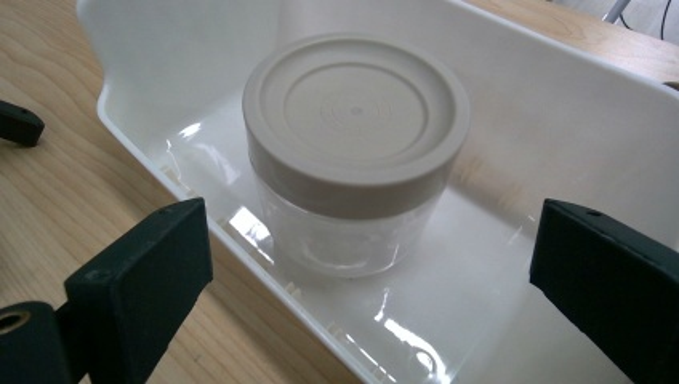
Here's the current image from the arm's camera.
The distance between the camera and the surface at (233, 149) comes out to 22.3 centimeters.
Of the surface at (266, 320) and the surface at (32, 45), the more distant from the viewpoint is the surface at (32, 45).
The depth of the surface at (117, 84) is 18.0 centimeters.
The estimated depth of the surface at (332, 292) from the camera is 17.3 centimeters.
